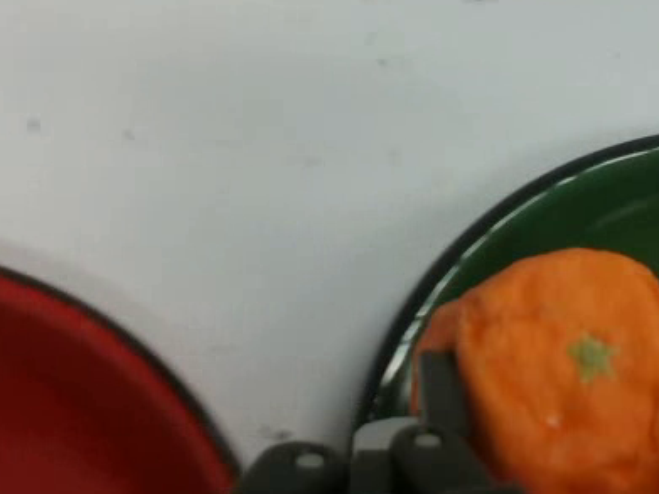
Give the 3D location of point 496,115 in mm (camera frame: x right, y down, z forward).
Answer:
(52, -41, 312)

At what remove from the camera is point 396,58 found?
32.3 cm

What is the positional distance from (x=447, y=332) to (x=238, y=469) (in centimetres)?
7.6

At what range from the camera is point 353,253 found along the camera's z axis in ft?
0.97

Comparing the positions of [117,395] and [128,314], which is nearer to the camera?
[117,395]

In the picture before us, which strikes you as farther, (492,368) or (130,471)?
(130,471)

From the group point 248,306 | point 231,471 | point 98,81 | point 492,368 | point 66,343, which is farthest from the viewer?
point 98,81

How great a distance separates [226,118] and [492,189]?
8.6 centimetres

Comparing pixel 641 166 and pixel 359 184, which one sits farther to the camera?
pixel 359 184

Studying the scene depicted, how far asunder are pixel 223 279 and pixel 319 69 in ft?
0.25

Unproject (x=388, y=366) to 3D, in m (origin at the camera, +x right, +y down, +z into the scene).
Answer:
(0.014, 0.029, 0.247)

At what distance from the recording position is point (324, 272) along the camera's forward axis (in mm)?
295

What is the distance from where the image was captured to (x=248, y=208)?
1.002ft

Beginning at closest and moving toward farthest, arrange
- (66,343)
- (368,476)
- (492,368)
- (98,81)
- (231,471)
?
1. (368,476)
2. (492,368)
3. (231,471)
4. (66,343)
5. (98,81)

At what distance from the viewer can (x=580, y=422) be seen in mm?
160

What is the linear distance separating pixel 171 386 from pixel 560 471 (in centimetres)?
11.7

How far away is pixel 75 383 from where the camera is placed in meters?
0.26

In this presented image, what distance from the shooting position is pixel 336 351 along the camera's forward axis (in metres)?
0.28

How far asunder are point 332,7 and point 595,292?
185mm

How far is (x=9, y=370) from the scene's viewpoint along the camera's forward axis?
0.890ft

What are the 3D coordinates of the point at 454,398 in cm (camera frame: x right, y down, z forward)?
(2.0, 2.4, 16.2)

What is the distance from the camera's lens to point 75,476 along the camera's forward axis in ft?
0.88

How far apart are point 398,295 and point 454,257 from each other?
0.121 feet
